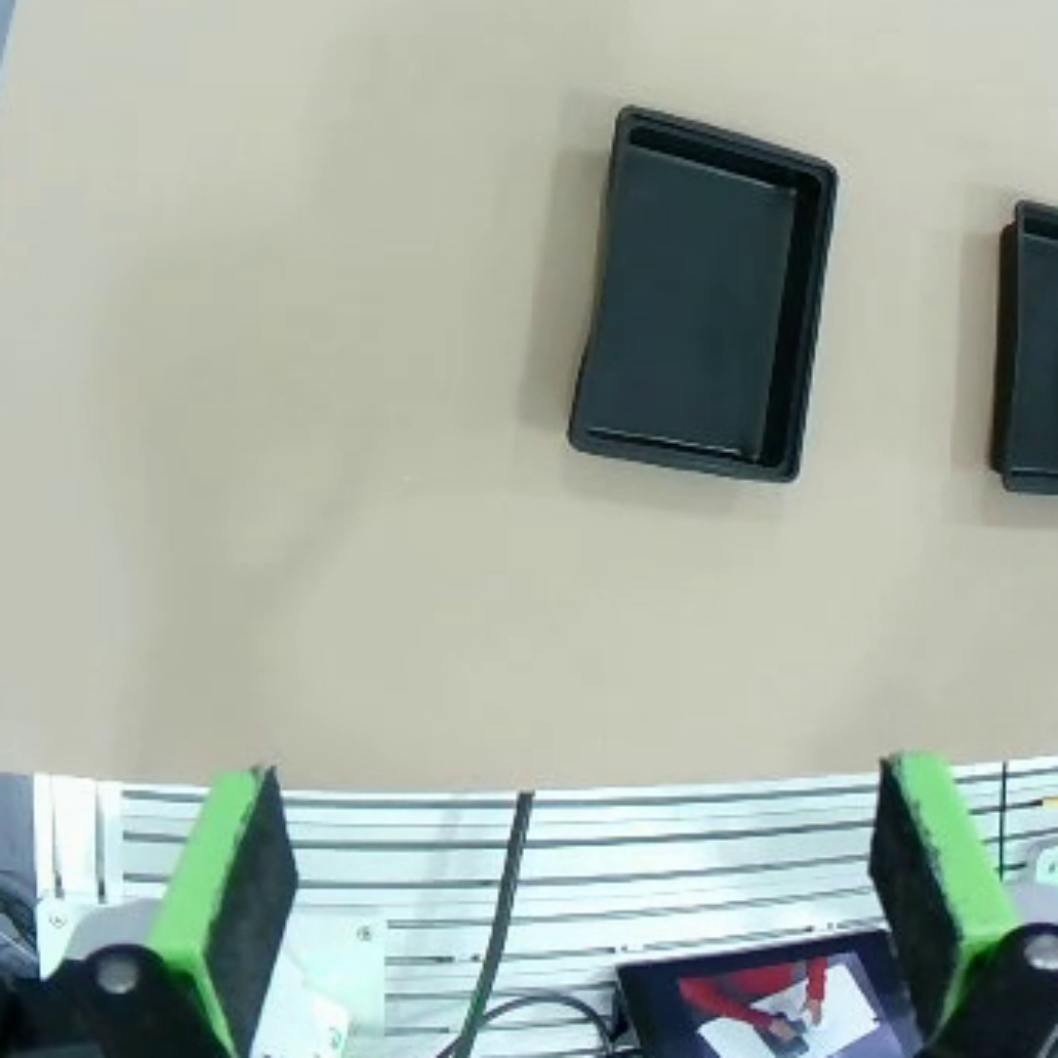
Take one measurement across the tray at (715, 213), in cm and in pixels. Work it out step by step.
Physical size ≈ 12.6 cm
Edges: (601, 279), (817, 313)
Size in pixels = √((817 − 601)² + (313 − 279)²) = 219 px
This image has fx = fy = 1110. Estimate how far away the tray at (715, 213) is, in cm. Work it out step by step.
Distance = focal length × physical size ÷ size in pixels = 1110 × 12.6 ÷ 219 = 63.9 cm
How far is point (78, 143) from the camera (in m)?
0.509
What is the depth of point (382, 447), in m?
0.569
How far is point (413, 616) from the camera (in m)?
0.577
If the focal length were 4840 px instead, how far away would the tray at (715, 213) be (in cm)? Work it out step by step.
Distance = focal length × physical size ÷ size in pixels = 4840 × 12.6 ÷ 219 = 278.5 cm
